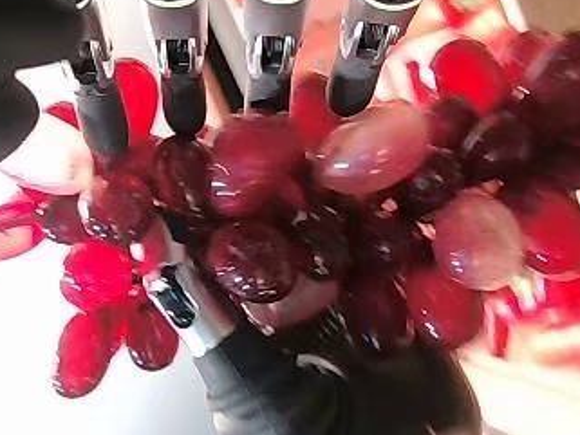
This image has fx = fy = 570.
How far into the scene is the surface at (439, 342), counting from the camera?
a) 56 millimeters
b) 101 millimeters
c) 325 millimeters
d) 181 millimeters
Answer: d
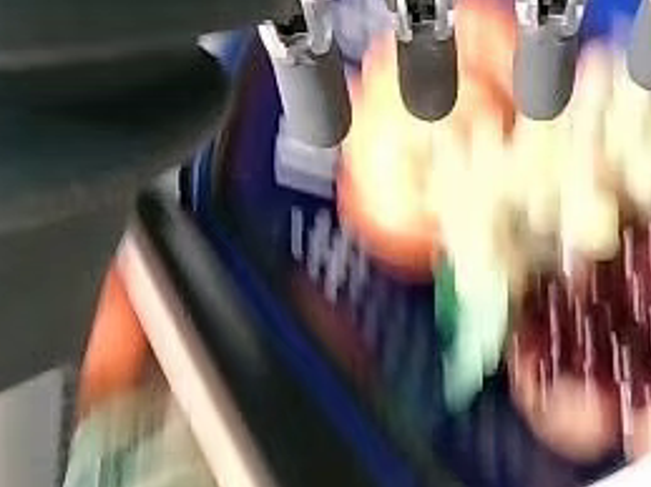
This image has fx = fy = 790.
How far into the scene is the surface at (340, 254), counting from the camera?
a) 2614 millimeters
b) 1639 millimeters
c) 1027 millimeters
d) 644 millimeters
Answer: d
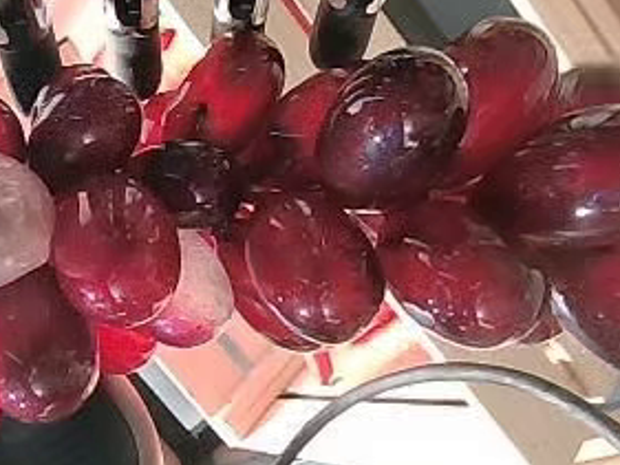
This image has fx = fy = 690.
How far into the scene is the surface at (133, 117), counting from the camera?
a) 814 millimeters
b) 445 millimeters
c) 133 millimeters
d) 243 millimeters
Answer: c
